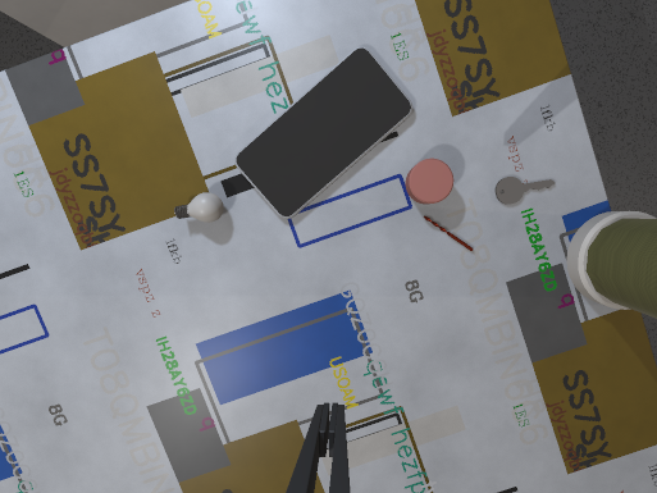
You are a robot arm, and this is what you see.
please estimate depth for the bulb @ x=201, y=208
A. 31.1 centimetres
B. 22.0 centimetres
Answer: A.
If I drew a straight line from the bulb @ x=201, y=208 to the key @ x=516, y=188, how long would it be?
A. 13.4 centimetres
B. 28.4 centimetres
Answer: B.
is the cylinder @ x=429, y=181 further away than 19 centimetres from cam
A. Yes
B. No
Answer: A.
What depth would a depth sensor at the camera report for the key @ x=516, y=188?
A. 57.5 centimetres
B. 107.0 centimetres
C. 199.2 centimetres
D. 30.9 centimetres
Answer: D.
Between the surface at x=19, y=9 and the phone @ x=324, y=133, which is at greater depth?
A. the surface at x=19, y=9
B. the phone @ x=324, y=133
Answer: A.
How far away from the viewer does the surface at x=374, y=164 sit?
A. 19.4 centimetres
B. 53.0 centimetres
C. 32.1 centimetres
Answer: C.
